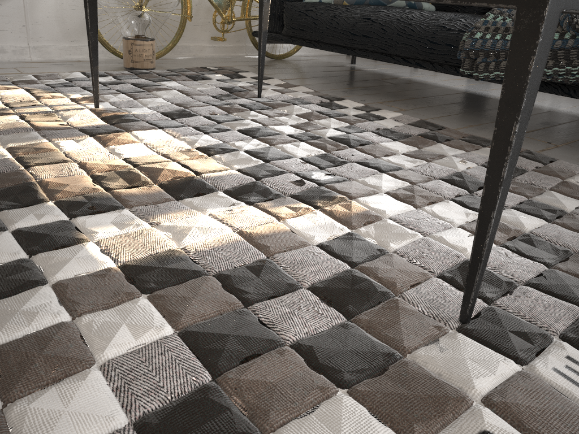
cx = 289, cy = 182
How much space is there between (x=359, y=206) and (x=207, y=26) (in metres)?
2.56

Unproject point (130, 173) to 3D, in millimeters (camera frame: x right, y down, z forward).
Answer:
(-370, -21, 1163)

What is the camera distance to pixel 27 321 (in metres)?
0.64

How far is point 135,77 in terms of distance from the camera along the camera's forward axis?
2.34 metres

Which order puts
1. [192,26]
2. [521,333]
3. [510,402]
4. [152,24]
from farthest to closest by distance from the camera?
[192,26]
[152,24]
[521,333]
[510,402]

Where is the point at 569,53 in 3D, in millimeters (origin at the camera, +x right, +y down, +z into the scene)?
(920, -426, 1646)

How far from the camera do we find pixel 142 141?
142 centimetres

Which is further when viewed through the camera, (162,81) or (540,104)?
(540,104)

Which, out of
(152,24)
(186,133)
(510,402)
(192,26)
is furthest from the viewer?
(192,26)

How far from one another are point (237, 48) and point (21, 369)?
3.14m

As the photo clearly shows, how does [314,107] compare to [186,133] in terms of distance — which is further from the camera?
[314,107]

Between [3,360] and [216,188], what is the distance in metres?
0.62

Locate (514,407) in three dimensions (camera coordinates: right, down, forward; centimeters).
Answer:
(25, 25, 56)

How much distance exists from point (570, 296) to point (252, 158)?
81 centimetres

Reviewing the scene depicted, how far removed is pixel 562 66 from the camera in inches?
65.0

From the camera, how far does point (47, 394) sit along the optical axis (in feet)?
1.74

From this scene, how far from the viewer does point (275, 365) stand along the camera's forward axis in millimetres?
600

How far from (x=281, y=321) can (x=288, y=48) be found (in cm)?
332

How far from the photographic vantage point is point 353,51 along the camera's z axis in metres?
2.42

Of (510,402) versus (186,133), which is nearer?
(510,402)

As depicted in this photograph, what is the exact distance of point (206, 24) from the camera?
329 cm

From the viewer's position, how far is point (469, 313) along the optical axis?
71 cm

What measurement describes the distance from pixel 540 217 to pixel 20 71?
2290 mm
